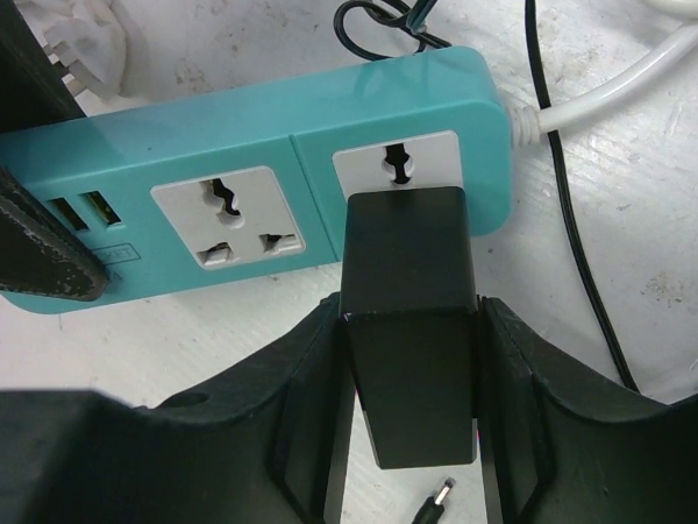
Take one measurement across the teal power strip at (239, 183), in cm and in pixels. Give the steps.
Real size ≈ 12.3 cm
Endpoints: (58, 218), (509, 132)
Size in the image = √((509 - 58)² + (218 - 132)²) = 459 px
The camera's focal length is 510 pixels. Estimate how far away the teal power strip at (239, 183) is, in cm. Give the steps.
Distance from the camera = focal length · real size / size in the image = 510 · 12.3 / 459 = 13.7 cm
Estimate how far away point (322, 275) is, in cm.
20.3
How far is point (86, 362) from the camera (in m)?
0.246
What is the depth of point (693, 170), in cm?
16.0
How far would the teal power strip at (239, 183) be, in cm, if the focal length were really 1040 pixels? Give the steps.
Distance from the camera = focal length · real size / size in the image = 1040 · 12.3 / 459 = 27.9 cm
